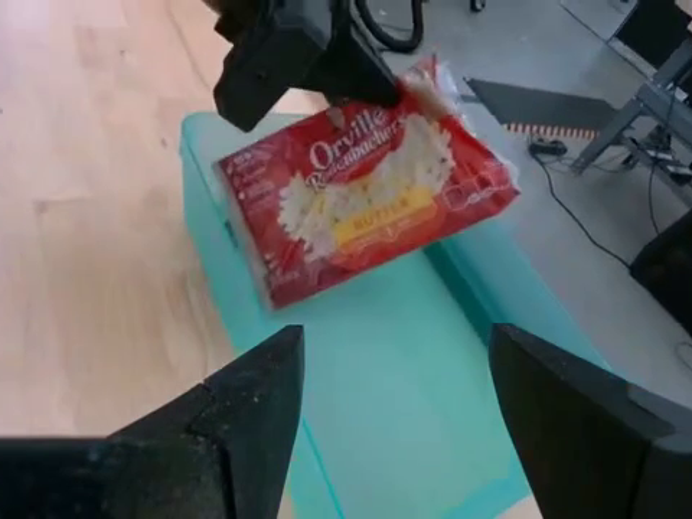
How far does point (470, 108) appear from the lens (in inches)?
99.59

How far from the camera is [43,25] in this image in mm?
366

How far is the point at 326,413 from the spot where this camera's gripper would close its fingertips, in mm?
162

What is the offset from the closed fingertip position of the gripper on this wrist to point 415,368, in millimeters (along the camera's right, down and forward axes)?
(33, 50, 186)

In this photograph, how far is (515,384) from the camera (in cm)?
9.1

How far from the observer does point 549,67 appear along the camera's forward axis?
340.1 centimetres

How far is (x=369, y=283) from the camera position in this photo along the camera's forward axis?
0.323 metres

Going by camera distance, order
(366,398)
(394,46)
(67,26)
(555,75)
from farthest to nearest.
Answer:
1. (555,75)
2. (394,46)
3. (67,26)
4. (366,398)

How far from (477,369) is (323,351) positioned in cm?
10.9

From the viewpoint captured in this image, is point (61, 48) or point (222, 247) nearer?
point (222, 247)

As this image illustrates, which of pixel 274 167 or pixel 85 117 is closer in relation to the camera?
pixel 274 167

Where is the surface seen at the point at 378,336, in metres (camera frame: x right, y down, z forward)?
(0.021, 0.050, 0.299)

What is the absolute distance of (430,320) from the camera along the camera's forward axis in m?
0.323

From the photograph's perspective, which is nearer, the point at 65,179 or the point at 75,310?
the point at 75,310

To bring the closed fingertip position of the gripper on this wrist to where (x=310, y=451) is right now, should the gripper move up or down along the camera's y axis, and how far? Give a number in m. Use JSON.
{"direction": "down", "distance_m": 0.054}

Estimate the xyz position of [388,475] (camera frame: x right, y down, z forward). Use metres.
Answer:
(0.023, 0.115, 0.246)

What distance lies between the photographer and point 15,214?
26.0 centimetres

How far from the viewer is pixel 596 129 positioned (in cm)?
299.4

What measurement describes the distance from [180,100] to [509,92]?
2.859 m

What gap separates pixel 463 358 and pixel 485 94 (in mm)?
2693

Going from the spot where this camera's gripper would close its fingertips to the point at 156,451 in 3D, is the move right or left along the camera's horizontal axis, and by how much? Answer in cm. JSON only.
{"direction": "left", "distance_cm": 2.9}

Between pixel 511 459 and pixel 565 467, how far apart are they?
0.759 feet

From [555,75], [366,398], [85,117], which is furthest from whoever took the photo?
[555,75]

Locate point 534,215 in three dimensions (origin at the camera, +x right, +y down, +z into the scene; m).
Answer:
(0.868, -0.202, 2.130)

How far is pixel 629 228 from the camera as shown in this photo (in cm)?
237.4

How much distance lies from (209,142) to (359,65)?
0.095 meters

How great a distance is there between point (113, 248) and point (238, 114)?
130 mm
